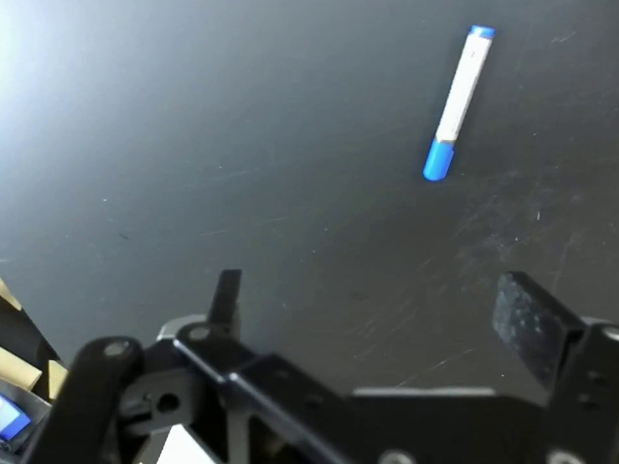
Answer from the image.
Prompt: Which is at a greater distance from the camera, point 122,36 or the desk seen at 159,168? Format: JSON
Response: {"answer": "desk seen at 159,168"}

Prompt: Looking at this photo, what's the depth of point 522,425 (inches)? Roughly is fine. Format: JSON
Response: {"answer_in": 4}

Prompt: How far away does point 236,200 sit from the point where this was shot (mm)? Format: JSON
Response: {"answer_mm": 488}

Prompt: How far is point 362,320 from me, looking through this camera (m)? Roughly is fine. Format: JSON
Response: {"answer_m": 0.55}

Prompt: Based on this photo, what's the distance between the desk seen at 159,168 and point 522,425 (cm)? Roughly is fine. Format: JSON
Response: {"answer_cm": 45}

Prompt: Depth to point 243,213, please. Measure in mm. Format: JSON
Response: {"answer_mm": 496}

